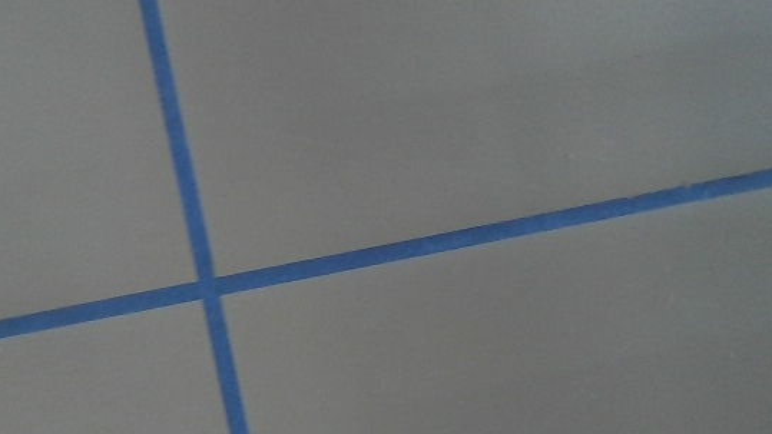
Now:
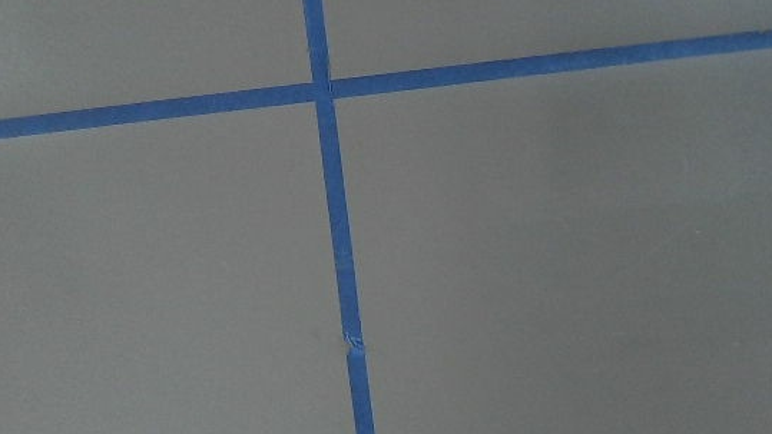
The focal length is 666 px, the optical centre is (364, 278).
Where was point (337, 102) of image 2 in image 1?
[223, 298]
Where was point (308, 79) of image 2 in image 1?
[193, 278]
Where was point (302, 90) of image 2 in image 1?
[188, 290]
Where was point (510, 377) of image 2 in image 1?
out of view
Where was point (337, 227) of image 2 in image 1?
[233, 421]
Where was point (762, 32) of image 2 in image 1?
[631, 197]
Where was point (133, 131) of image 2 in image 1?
[23, 343]
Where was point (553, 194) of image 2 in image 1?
[445, 370]
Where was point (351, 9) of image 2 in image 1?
[232, 208]
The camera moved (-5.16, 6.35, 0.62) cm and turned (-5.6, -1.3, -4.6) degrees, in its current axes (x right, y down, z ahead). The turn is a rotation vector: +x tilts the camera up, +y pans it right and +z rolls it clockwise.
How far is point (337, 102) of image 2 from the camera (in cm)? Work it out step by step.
Match in image 1: (223, 298)
Lens distortion: small
Corrected for the turn = (223, 298) rotated by (5.6, 1.3, 4.6) degrees = (240, 222)
Parallax in y = 222 − 102 = 120 px
Pixels from centre = 222 − 278 = -56 px
Depth = (focal length × move down − pixels from centre × move ahead) ÷ parallax = (666 × 6.35 − (-56) × 0.62) ÷ 120 = (4229.1 − (-34.72)) ÷ 120 = 4263.82 ÷ 120 = 35.5 cm
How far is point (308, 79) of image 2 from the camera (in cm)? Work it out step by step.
Match in image 1: (193, 278)
Lens distortion: small
Corrected for the turn = (193, 278) rotated by (5.6, 1.3, 4.6) degrees = (211, 200)
Parallax in y = 200 − 79 = 121 px
Pixels from centre = 200 − 278 = -78 px
Depth = (focal length × move down − pixels from centre × move ahead) ÷ parallax = (666 × 6.35 − (-78) × 0.62) ÷ 121 = (4229.1 − (-48.36)) ÷ 121 = 4277.46 ÷ 121 = 35.4 cm
